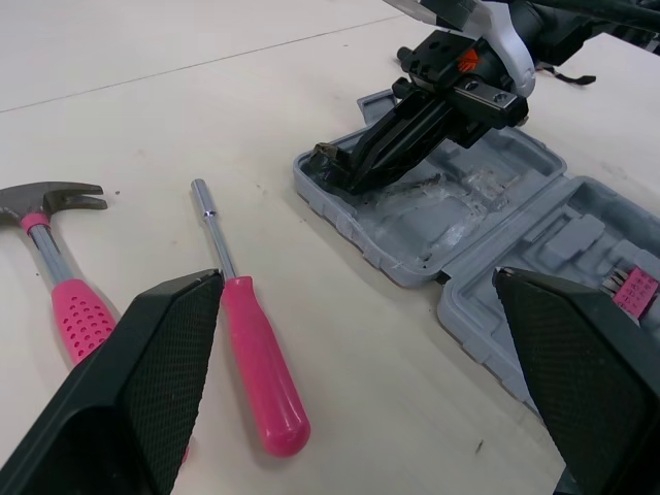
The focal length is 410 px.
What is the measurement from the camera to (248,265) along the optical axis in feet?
0.768

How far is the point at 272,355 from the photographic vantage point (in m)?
0.181

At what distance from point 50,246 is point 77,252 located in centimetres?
1.4

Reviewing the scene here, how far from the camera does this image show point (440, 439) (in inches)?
7.35

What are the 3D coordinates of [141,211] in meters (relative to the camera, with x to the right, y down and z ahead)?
(-0.115, -0.022, 0.249)

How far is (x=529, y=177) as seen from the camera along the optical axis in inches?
12.40

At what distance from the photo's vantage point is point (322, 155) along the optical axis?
0.266 m

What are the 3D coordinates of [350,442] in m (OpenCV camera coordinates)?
(0.010, 0.087, 0.179)

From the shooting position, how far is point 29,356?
7.14 inches

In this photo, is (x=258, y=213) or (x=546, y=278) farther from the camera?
(x=258, y=213)

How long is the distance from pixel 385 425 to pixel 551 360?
126mm

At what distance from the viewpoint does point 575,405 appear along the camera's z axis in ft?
0.231

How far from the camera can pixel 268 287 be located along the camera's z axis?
22.7 centimetres

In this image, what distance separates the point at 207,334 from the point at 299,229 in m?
0.169

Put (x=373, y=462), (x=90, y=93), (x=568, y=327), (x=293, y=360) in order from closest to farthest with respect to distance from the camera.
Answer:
(x=568, y=327)
(x=373, y=462)
(x=293, y=360)
(x=90, y=93)

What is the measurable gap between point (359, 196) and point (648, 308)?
0.187 m

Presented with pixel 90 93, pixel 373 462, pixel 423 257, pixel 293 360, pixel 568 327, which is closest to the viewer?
pixel 568 327

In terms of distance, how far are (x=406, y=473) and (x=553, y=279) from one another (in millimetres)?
128

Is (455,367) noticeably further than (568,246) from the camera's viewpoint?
No

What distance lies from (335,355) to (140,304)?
14.5 centimetres

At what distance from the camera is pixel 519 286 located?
3.58 inches

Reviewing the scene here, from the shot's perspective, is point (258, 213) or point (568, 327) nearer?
point (568, 327)

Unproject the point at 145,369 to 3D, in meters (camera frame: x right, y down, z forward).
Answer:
(-0.029, 0.019, 0.063)
